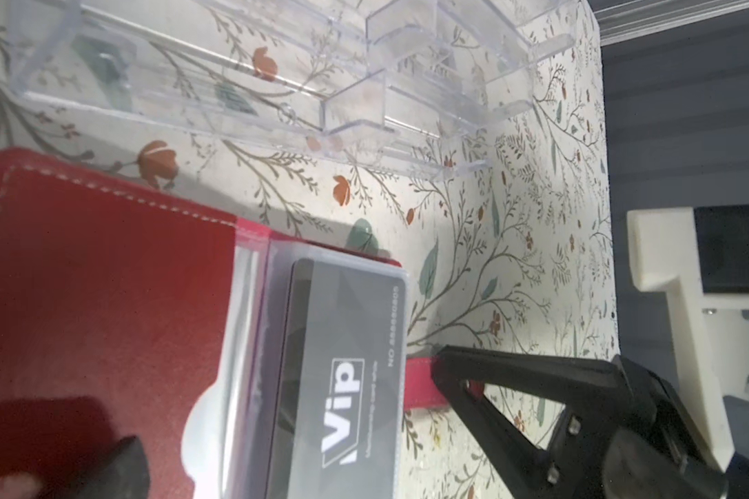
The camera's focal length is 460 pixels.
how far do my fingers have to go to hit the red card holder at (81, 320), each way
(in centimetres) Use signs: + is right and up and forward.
-5.7, +2.7, +0.8
